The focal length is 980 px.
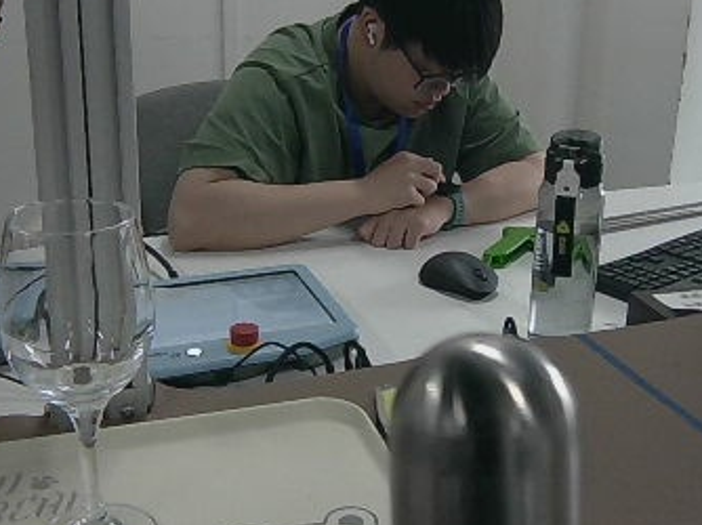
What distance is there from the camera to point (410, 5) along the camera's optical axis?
1404 mm

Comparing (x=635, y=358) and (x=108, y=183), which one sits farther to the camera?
(x=635, y=358)

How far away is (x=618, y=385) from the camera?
0.762 meters

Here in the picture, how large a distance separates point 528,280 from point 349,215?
0.904ft

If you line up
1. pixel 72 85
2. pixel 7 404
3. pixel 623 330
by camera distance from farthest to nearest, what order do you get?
1. pixel 7 404
2. pixel 623 330
3. pixel 72 85

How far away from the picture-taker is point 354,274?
128.7 cm

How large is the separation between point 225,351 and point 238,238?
393mm

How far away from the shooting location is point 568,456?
0.107 metres

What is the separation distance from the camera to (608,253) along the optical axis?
138.0cm

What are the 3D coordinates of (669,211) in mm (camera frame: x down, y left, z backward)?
(-83, -516, -1557)

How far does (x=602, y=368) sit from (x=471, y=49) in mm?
746

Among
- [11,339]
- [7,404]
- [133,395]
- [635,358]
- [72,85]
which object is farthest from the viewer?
[7,404]

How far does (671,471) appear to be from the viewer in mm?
645

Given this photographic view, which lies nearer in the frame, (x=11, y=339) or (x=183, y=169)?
(x=11, y=339)

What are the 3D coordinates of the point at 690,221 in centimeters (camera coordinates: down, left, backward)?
(-6.5, -54.2, -153.1)

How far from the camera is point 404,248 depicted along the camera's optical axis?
1382mm

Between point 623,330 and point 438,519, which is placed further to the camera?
point 623,330

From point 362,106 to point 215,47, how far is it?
1.270 meters

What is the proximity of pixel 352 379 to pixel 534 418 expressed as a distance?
2.188ft

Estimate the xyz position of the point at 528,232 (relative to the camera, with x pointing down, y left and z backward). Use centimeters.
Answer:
(-4.4, -25.6, -139.6)

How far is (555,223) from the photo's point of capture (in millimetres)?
1013

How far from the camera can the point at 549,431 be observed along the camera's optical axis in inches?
4.10

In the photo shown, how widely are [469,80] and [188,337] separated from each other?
661 mm
